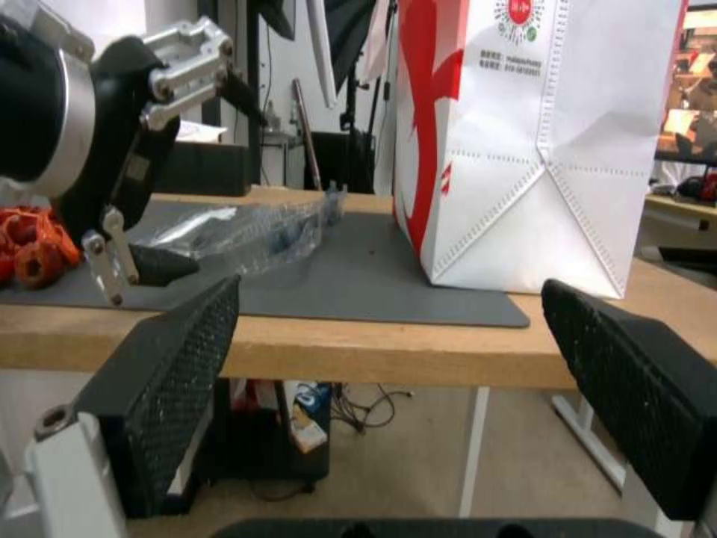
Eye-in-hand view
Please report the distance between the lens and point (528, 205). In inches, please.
It's about 13.4 inches away.

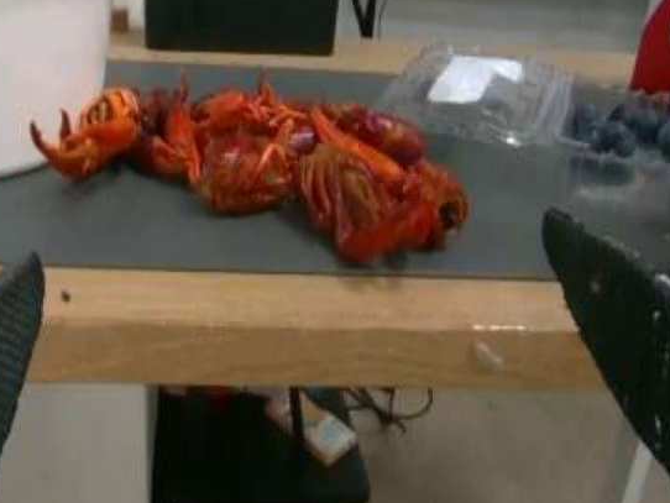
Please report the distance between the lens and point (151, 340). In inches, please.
It's about 8.7 inches away.

